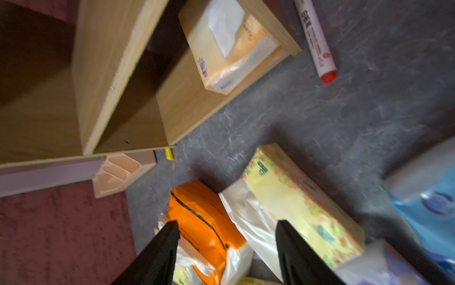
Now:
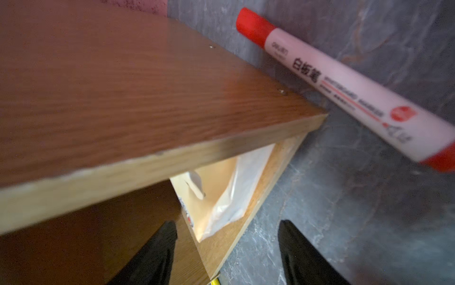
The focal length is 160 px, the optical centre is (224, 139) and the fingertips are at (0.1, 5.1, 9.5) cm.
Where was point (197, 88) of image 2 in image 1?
out of view
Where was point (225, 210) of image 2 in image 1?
[232, 73]
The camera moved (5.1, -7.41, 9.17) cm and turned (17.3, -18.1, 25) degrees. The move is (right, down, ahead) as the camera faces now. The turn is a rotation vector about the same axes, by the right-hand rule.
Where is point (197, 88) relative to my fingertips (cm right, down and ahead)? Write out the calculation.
Match in image 1: out of view, so can't triangulate
Depth by eye ≈ 7.8 cm
Right of the camera ≈ -1.3 cm
Down from the camera ≈ -2.3 cm
Offset = (right, down, depth) - fingertips = (-1.3, -2.3, 7.8) - (0.1, 5.1, 9.5) = (-1.4, -7.4, -1.7) cm
Is that point where the fingertips would close? no
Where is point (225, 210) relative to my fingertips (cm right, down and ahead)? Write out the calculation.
Match in image 1: (232, 73)
Lens distortion: small, but non-square pixels can throw off triangulation
Depth by eye ≈ 11.5 cm
Right of the camera ≈ 0.1 cm
Down from the camera ≈ 4.8 cm
Offset = (right, down, depth) - fingertips = (0.1, 4.8, 11.5) - (0.1, 5.1, 9.5) = (0.0, -0.3, 2.0) cm
Is that point where the fingertips would close? no
